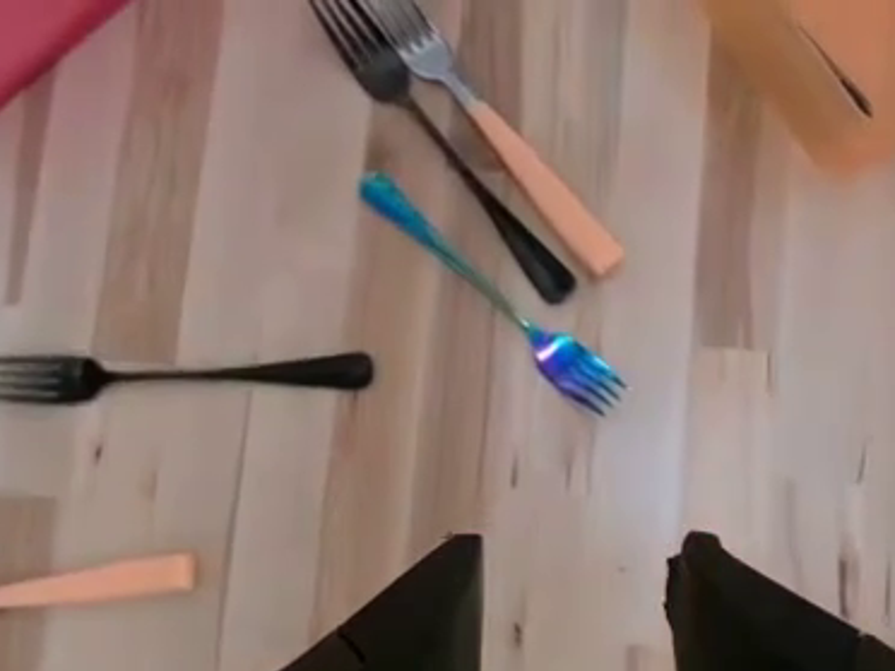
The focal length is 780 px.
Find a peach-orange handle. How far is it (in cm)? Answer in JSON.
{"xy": [552, 196], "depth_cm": 39.1}
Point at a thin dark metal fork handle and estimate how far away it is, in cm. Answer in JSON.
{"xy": [552, 277], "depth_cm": 39.1}
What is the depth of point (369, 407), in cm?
39.2
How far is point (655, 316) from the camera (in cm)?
38.9
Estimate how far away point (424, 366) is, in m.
0.393
